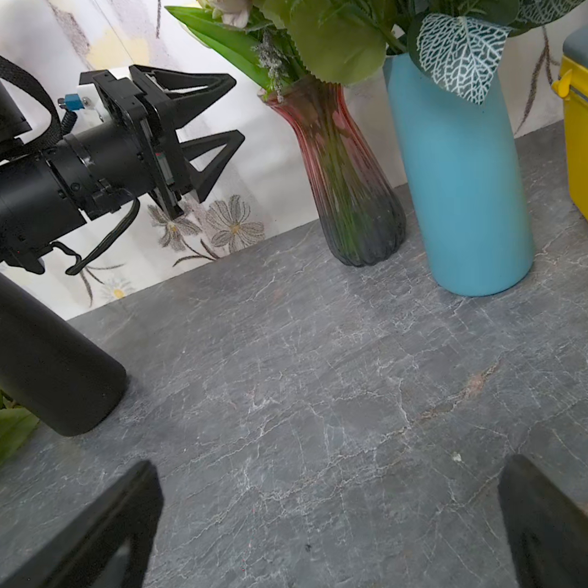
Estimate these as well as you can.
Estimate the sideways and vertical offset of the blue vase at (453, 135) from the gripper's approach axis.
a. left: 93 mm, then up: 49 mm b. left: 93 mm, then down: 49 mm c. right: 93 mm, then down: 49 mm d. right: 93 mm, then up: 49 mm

d. right: 93 mm, then up: 49 mm

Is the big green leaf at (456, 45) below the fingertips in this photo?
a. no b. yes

a. no

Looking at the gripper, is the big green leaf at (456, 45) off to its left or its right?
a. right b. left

a. right

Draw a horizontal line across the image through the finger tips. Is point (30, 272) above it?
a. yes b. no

a. yes

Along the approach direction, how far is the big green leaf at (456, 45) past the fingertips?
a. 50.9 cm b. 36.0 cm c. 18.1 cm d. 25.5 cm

c. 18.1 cm

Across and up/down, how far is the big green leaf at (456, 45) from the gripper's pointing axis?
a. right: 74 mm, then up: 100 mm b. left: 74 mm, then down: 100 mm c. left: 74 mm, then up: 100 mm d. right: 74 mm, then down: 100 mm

a. right: 74 mm, then up: 100 mm

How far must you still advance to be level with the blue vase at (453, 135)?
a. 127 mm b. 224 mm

b. 224 mm

